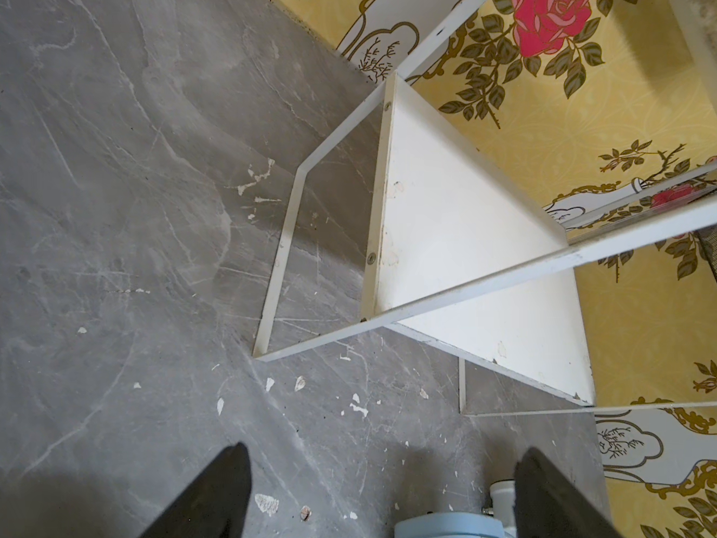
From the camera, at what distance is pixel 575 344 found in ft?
1.180

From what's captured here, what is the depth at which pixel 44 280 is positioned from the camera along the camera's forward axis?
25.0cm

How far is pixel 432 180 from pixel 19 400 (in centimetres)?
29.9

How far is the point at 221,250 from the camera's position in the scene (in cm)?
33.1

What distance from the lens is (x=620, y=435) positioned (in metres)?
0.722

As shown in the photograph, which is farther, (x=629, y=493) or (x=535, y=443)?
(x=629, y=493)

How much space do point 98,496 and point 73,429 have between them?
1.65 inches

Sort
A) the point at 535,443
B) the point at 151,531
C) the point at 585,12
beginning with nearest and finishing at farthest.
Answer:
1. the point at 151,531
2. the point at 585,12
3. the point at 535,443

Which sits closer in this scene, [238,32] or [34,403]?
[34,403]

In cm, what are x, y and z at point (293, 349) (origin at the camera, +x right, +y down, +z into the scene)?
(-4.7, 5.6, 27.3)

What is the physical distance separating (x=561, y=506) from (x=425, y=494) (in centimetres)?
37.3

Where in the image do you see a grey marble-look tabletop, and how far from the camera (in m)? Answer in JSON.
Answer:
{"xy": [77, 228], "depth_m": 0.270}

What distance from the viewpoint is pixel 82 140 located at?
28.8cm

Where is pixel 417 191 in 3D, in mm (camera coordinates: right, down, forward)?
(44, -53, 264)

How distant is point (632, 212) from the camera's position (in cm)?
79.9

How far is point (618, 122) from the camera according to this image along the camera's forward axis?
0.608 meters

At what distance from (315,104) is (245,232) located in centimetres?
20.6

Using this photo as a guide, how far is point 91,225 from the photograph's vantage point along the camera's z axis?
276mm
